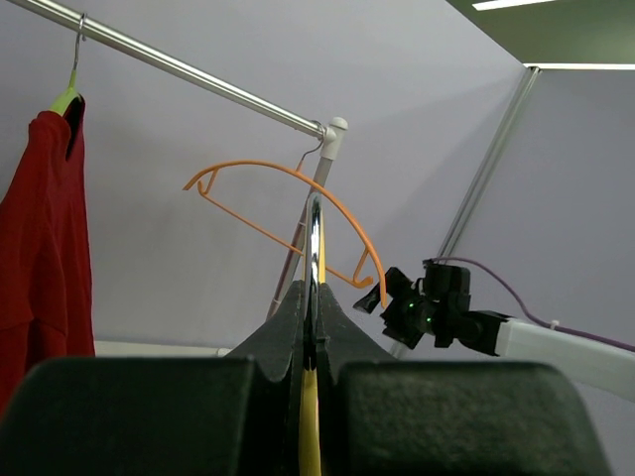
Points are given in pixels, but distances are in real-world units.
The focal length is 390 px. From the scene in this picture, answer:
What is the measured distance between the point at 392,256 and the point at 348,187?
10.35 inches

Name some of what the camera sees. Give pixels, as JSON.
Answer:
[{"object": "orange hanger", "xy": [263, 164]}]

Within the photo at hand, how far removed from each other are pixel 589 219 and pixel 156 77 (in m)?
0.947

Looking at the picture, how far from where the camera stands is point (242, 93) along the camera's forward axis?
50.0 centimetres

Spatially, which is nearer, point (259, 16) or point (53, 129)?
point (53, 129)

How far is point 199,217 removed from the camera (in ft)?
2.556

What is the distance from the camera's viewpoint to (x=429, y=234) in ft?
3.642

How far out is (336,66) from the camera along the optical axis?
796mm

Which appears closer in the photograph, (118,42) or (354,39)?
(118,42)

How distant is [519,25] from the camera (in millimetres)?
2228

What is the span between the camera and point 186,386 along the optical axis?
1.27 inches

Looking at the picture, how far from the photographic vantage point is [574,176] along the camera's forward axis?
3.009ft

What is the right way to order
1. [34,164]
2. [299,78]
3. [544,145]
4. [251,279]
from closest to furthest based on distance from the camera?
[34,164] → [299,78] → [251,279] → [544,145]

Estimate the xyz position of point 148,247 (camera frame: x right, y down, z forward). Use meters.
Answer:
(-0.334, 0.011, 0.754)

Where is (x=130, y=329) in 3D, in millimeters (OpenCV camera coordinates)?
(-394, 184, 803)

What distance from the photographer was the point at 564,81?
97.7cm

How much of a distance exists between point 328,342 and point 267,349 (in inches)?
0.55

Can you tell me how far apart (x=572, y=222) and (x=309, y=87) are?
0.681 meters
